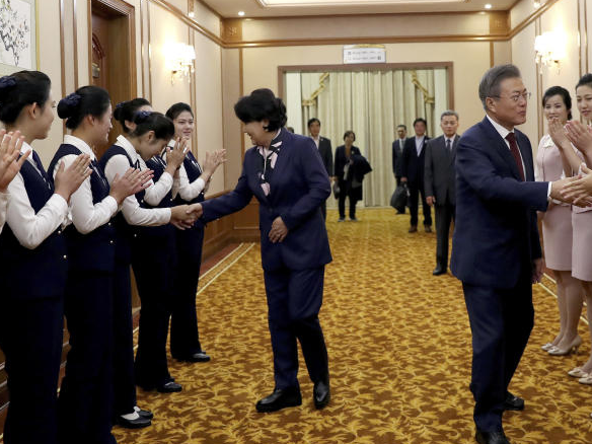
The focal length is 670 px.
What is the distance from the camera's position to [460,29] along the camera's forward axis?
10976mm

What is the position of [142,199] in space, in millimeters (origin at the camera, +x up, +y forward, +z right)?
(138, 4133, -918)

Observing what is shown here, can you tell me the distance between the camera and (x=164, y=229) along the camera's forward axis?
4199mm

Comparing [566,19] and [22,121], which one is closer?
[22,121]

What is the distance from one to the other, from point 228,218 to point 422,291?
4842 mm

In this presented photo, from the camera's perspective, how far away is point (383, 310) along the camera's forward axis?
20.4ft

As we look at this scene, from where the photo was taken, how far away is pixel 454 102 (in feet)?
36.4

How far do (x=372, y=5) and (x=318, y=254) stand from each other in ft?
24.9

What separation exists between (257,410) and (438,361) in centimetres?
143

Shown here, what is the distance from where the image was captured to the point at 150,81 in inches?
297

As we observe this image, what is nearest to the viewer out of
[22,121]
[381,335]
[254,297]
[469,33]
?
[22,121]

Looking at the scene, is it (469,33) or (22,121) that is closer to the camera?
(22,121)

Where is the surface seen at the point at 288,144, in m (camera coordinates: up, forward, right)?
(0.44, 3.81, -0.04)

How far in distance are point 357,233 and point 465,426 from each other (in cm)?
818

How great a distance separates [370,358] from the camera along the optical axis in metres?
4.82

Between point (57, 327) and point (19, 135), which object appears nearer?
point (19, 135)

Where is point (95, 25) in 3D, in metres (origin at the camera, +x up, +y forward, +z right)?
(1.92, 6.74, -1.95)

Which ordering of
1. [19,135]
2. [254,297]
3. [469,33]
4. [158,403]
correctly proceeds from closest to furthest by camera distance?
[19,135]
[158,403]
[254,297]
[469,33]

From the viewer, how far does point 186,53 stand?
8.66m

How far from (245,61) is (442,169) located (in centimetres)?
474

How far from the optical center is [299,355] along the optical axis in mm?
5180

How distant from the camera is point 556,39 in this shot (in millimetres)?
7933

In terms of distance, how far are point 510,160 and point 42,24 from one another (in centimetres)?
375
